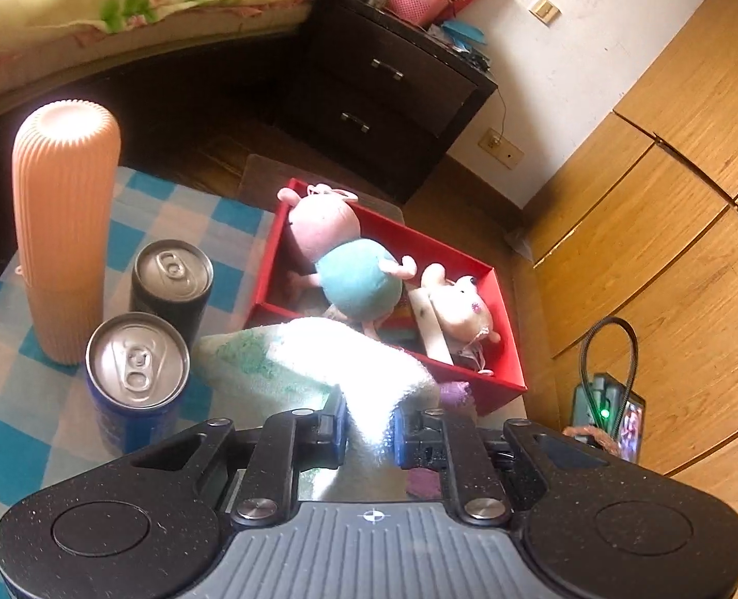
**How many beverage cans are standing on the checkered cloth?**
Two

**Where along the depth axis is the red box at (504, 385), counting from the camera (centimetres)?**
36.0

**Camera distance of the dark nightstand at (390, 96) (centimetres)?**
96.1

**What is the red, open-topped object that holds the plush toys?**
A box

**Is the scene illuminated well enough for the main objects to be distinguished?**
Yes, it is adequately lit

